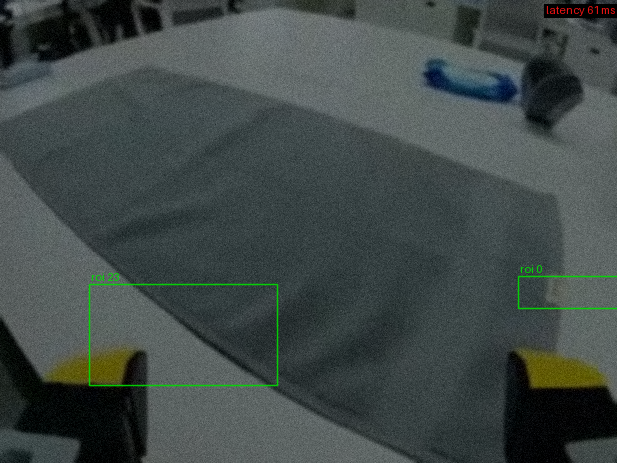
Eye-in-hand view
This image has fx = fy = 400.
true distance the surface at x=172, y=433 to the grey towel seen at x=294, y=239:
18 centimetres
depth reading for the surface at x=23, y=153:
40 centimetres
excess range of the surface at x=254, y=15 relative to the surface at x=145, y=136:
66 centimetres
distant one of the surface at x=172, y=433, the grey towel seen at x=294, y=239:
The grey towel seen at x=294, y=239
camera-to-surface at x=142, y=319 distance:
25 centimetres
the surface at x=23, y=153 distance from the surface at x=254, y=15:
93 centimetres
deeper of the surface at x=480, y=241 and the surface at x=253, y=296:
The surface at x=480, y=241
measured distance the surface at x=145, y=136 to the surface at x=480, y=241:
39 centimetres
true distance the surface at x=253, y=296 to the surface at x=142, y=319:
8 centimetres
